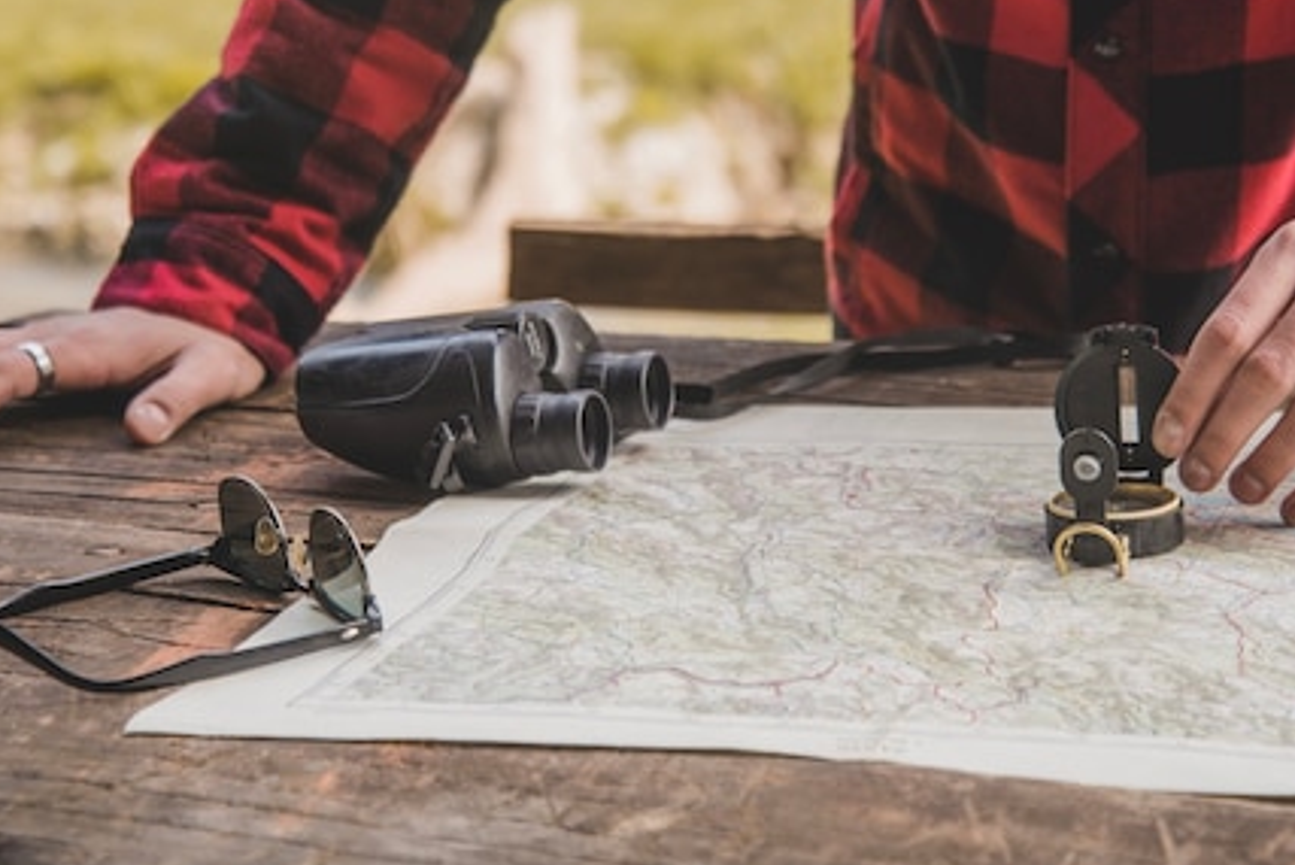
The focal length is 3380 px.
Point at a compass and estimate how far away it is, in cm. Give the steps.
Position in the image: (1111, 456)
Edges: (1108, 563), (1117, 326)
Span in the image = sqrt((1117 - 1108)^2 + (563 - 326)^2) = 237 px
True span: about 8.5 cm
Distance from the camera = focal length * true span / span in the image = 3380 * 8.5 / 237 = 121.2 cm
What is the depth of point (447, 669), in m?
1.103
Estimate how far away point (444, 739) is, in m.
1.046
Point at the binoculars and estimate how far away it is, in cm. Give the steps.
Position in the image: (480, 399)
Edges: (298, 405), (671, 390)
Span in the image = sqrt((671 - 298)^2 + (405 - 390)^2) = 373 px
True span: about 14.5 cm
Distance from the camera = focal length * true span / span in the image = 3380 * 14.5 / 373 = 131.4 cm
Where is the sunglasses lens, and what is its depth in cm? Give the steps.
Position in the image: (338, 569)
Edges: (319, 508), (356, 620)
Span in the image = sqrt((356 - 319)^2 + (620 - 508)^2) = 118 px
True span: about 4.0 cm
Distance from the camera = focal length * true span / span in the image = 3380 * 4.0 / 118 = 114.6 cm
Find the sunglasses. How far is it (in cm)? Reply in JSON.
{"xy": [235, 556], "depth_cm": 120.5}
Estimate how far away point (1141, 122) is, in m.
1.572
